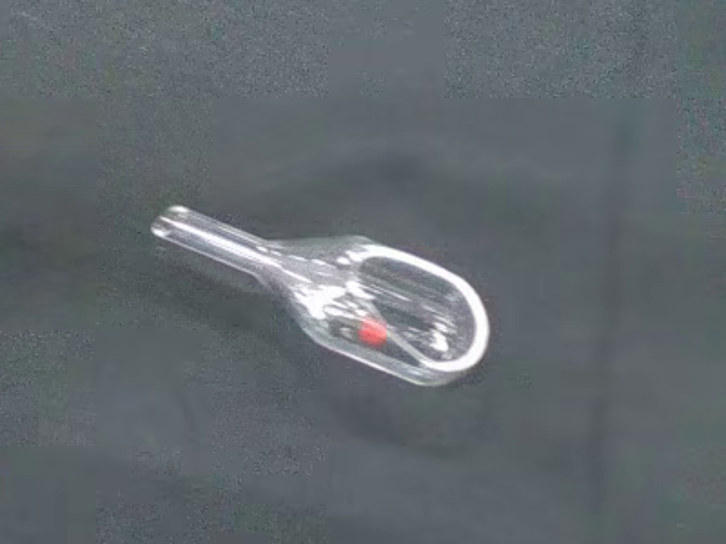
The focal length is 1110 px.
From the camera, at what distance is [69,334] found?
328mm

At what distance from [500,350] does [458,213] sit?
5.3 cm

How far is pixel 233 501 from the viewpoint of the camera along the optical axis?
30.9cm

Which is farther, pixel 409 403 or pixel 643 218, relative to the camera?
pixel 643 218

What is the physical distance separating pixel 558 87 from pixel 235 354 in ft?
0.536

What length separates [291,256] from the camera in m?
0.335

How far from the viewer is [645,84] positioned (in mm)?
418

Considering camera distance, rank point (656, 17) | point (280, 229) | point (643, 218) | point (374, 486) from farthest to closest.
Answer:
point (656, 17) → point (643, 218) → point (280, 229) → point (374, 486)

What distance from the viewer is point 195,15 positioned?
0.402 metres

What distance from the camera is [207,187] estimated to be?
0.364m

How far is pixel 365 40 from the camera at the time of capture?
40.8 cm

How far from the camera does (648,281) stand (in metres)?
0.372

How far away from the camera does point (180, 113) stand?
0.378 m

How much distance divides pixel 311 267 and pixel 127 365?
0.062m

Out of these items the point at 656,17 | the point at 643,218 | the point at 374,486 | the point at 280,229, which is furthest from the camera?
the point at 656,17

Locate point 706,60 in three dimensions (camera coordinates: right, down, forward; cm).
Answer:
(13.0, -8.0, 43.0)

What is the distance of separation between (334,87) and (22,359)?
5.78 inches

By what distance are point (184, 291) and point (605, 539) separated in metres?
0.146

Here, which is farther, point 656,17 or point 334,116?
point 656,17

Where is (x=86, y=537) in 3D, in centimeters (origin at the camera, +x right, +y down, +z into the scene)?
(-7.5, 7.2, 29.8)

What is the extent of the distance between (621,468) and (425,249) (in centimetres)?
9.3

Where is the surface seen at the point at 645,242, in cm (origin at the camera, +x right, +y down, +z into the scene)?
(9.6, -1.0, 38.0)

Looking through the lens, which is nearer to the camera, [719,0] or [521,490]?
[521,490]
